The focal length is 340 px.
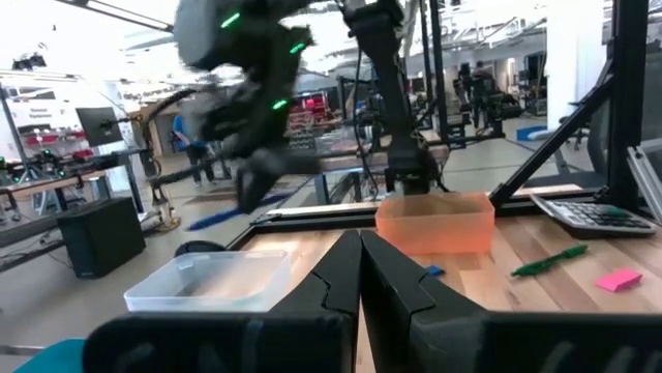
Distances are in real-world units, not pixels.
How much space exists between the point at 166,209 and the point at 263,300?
416.3 cm

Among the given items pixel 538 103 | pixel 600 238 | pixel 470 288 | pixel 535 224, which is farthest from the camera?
pixel 538 103

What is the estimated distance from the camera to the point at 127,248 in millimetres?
3166

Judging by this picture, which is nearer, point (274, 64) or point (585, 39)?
point (274, 64)

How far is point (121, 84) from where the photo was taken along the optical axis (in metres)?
4.672

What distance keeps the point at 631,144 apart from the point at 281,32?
63.1cm

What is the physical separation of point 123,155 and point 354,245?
169.23 inches

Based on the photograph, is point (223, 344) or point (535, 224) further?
point (535, 224)

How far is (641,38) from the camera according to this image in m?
0.530

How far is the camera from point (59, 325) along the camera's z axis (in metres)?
2.171

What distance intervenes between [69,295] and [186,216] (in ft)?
5.876

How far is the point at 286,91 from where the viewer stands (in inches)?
12.34

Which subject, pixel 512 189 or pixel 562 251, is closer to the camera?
pixel 562 251

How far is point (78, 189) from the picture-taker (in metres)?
3.431

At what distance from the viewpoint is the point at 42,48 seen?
13.907 feet

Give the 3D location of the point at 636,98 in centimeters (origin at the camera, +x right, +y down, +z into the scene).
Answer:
(50.7, -15.1, 55.4)

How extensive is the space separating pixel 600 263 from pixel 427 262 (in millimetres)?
225

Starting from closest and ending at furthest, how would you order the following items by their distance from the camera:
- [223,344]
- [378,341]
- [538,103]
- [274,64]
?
[223,344]
[378,341]
[274,64]
[538,103]

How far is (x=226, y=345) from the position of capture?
0.115ft

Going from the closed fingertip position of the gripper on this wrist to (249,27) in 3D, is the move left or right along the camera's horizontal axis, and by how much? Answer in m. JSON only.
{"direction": "left", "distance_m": 0.083}

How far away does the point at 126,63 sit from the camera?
4.642 m

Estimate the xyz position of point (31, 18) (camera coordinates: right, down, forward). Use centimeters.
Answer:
(-374.7, -212.3, 413.1)

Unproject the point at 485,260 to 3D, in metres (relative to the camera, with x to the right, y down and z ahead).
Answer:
(0.228, 0.107, 0.500)

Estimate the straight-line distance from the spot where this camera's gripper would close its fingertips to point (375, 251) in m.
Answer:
0.022

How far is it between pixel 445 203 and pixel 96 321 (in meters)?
2.458

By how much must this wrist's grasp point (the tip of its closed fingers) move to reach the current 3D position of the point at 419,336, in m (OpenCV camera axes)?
(0.004, 0.005, -0.056)

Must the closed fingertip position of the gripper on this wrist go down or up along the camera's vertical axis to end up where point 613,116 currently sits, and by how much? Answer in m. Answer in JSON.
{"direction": "up", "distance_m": 0.144}
